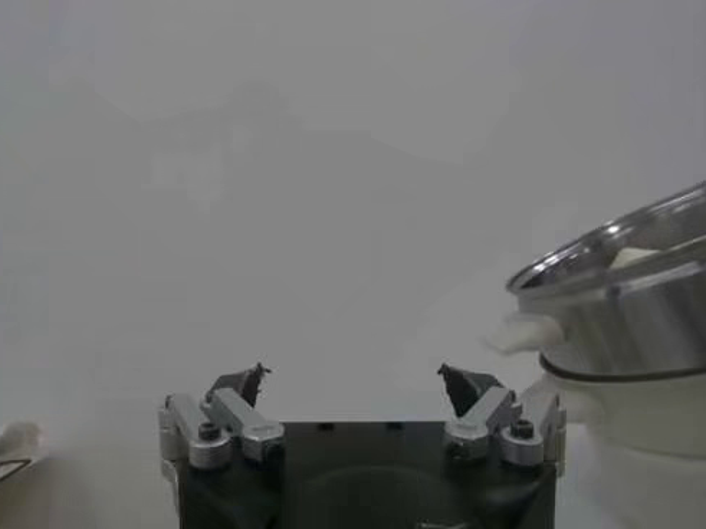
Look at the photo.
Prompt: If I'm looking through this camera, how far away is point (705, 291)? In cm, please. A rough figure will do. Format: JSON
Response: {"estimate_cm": 28}

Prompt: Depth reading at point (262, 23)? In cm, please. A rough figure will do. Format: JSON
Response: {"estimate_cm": 61}

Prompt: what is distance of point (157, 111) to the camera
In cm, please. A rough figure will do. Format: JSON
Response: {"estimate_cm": 63}

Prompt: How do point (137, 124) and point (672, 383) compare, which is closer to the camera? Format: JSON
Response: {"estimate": "point (672, 383)"}

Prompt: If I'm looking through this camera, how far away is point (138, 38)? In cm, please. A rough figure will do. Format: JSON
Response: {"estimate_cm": 62}

